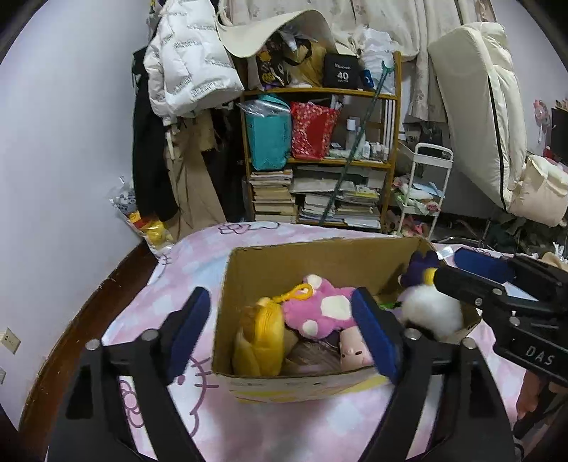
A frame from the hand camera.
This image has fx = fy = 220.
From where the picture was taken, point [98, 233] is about 29.5 inches away.
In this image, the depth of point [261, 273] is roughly 10.0 inches.
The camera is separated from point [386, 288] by 11.2 inches.
